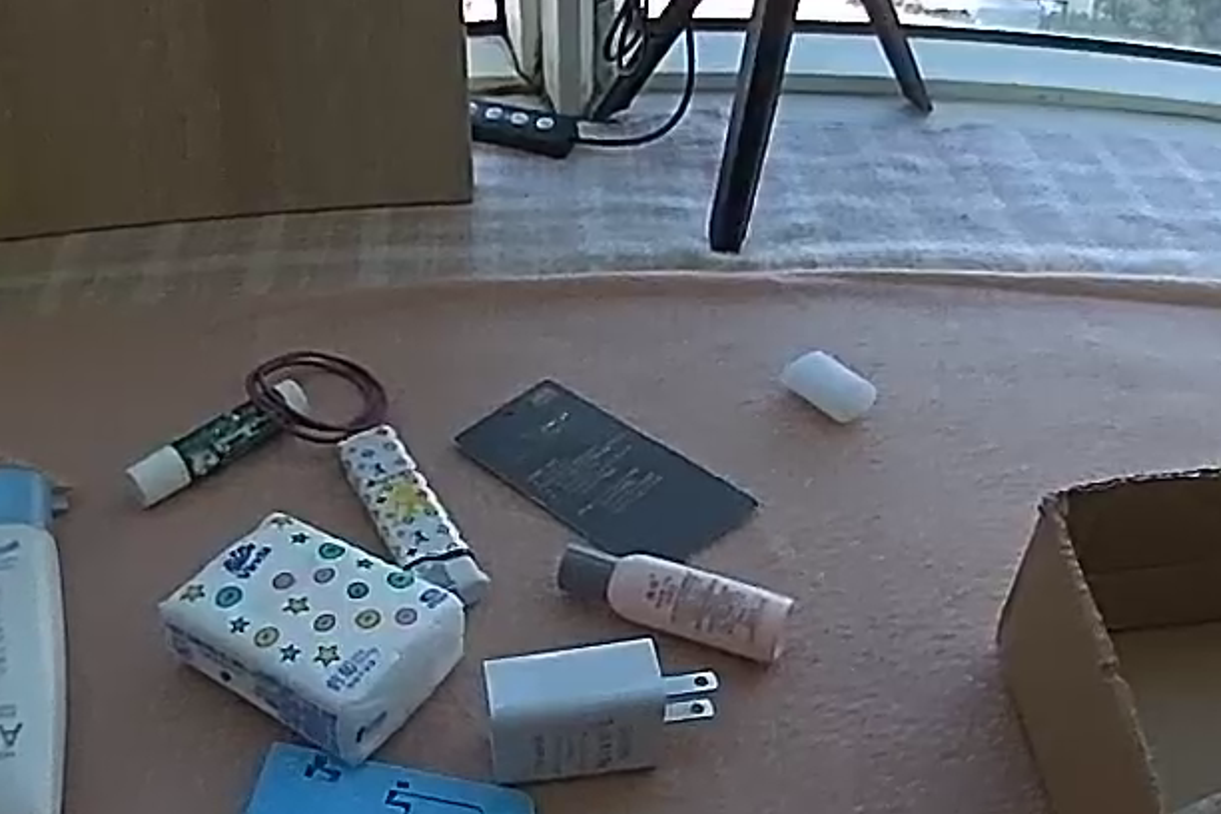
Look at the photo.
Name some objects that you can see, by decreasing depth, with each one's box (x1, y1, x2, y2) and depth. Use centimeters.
white plastic cap: [780, 349, 878, 425], 43.6 cm
dark gray card: [455, 381, 756, 561], 41.9 cm
small pink bottle: [557, 545, 794, 664], 35.5 cm
white patterned tissue pack: [162, 513, 465, 760], 33.9 cm
white power adapter: [483, 638, 718, 784], 31.9 cm

